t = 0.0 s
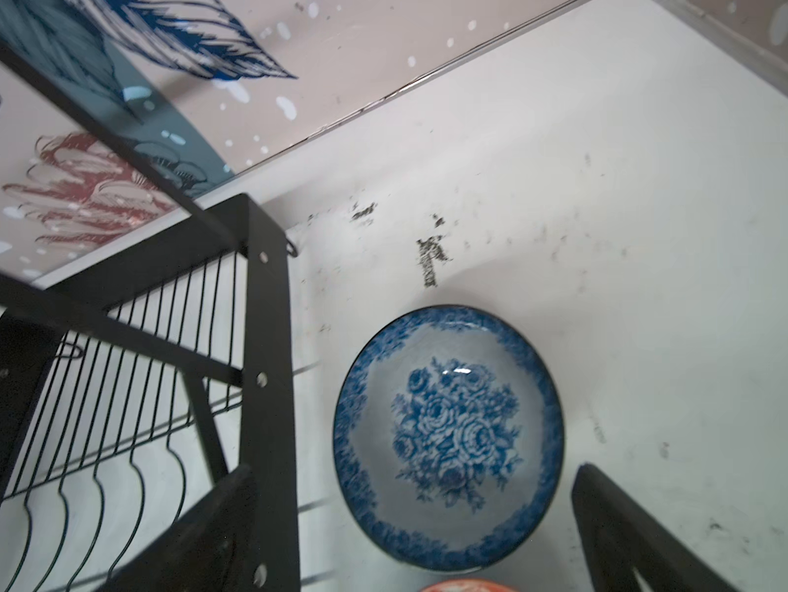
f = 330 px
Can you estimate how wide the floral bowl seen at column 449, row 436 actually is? Approximately 12.0 centimeters.
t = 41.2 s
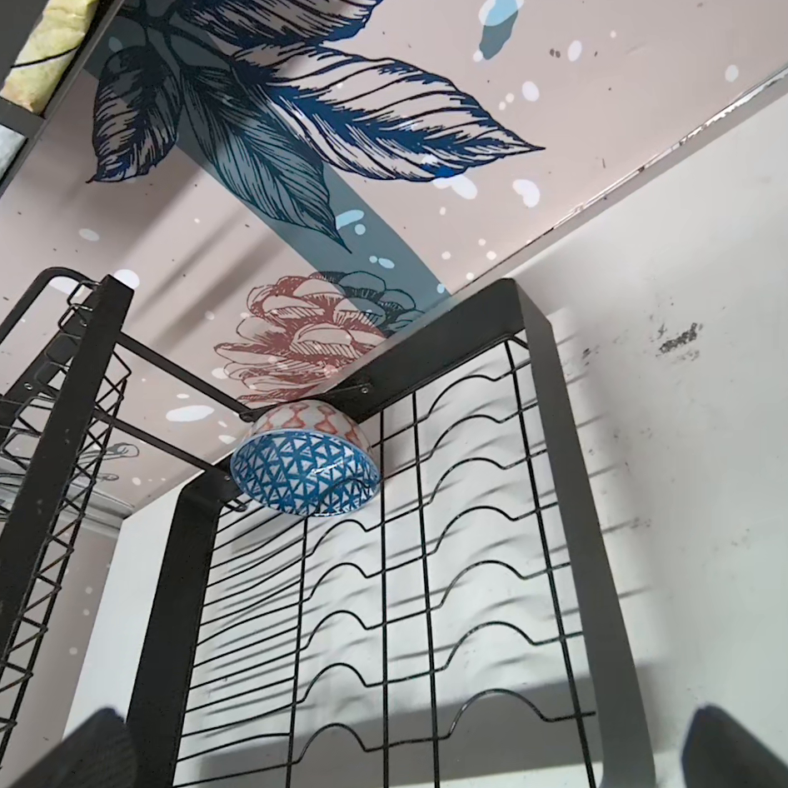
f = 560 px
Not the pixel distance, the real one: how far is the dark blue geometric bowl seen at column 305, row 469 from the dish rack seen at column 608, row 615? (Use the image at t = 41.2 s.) Looks like 25.8 centimeters.
